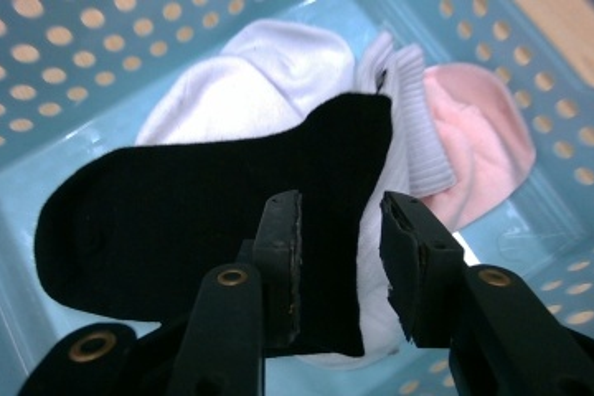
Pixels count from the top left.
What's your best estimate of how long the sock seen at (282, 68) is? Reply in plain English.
Best guess, 10.0 centimeters.
